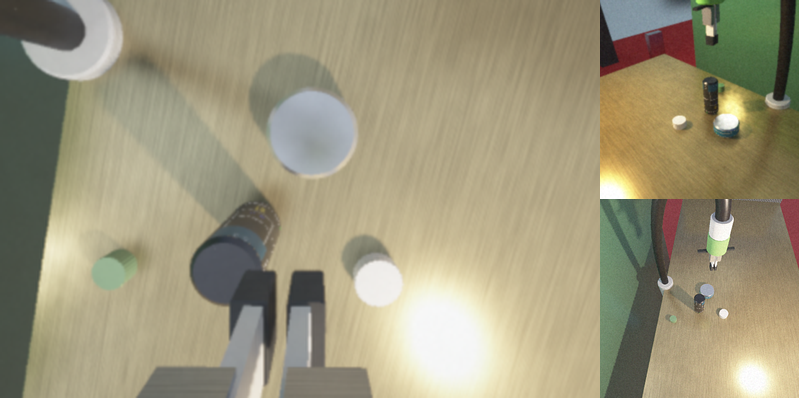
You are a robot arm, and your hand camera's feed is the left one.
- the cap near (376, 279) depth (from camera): 0.399m
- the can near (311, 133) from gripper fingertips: 0.254m
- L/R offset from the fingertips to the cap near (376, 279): Right: 0.070m
